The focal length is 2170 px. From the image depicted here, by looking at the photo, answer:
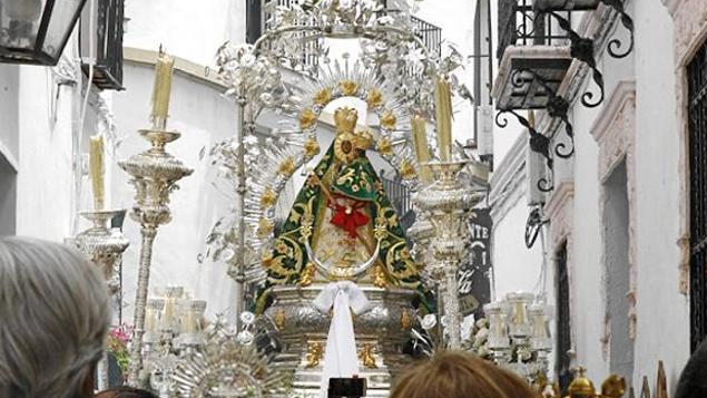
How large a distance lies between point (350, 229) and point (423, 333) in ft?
2.78

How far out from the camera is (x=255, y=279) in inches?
534

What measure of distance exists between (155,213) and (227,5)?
11382mm

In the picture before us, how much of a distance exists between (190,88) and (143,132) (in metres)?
10.5

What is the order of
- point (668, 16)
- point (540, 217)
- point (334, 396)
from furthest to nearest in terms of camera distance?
point (540, 217)
point (668, 16)
point (334, 396)

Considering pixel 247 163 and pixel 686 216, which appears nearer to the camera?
pixel 686 216

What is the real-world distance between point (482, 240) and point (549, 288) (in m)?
5.83

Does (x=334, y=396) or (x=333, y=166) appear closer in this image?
(x=334, y=396)

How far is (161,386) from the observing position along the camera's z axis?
11.1 m

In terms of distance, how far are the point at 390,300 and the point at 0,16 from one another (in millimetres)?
5106

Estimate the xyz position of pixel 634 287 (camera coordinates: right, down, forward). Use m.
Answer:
(1.44, 0.45, 11.18)

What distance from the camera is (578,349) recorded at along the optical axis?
14.4 meters

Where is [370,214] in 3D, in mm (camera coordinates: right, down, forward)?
(108, 101, 14042)

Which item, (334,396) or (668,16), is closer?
(334,396)

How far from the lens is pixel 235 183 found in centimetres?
1349

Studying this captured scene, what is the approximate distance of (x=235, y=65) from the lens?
44.5 ft

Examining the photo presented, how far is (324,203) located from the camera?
46.1 feet

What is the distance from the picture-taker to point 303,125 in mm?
13806

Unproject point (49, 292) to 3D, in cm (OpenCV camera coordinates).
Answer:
(-39, 12, 277)

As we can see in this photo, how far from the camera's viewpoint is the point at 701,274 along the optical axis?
904cm

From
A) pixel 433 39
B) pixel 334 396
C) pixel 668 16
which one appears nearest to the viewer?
pixel 334 396

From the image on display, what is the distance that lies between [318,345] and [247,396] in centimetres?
311

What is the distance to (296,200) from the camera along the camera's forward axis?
1420 cm
